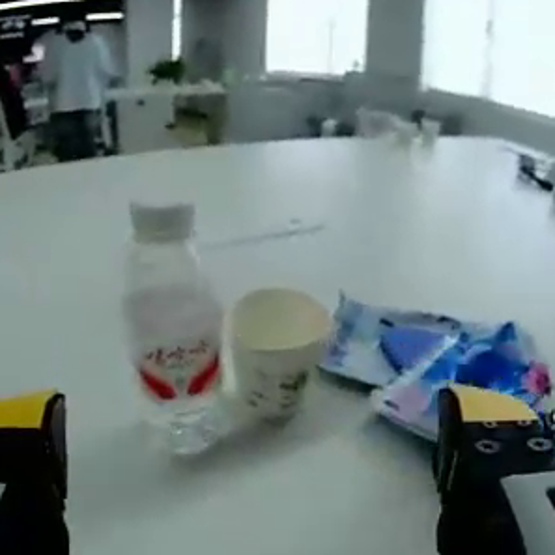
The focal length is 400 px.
Operator: will need to grip the paper cup at (281, 326), how wide is it
Tell me briefly.
Robot: In reality, the paper cup at (281, 326) is 0.059 m wide.
Operator: The paper cup at (281, 326) is how far from the camera? Tell me briefly.
Robot: Looking through the camera, the paper cup at (281, 326) is about 0.264 m away.
